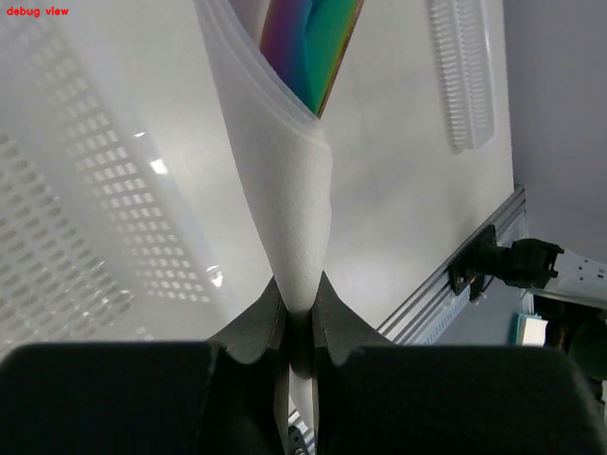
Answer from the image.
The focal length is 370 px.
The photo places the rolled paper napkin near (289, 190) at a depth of 8.0 cm.
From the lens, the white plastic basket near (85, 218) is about 28.8 cm away.
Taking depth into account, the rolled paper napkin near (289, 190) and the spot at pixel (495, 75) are 84.7 cm apart.
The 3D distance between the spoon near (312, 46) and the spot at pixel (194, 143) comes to 28.7 cm.
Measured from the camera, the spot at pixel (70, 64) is 27.1 cm away.
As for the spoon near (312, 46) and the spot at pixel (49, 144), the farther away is the spot at pixel (49, 144).
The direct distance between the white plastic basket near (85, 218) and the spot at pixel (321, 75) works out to 27.4 cm.
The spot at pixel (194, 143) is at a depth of 34.2 cm.
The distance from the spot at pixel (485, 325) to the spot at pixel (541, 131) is 46.4 cm.
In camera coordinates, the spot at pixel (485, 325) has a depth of 85.2 cm.
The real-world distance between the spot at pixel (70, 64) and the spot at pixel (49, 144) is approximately 6.1 cm.
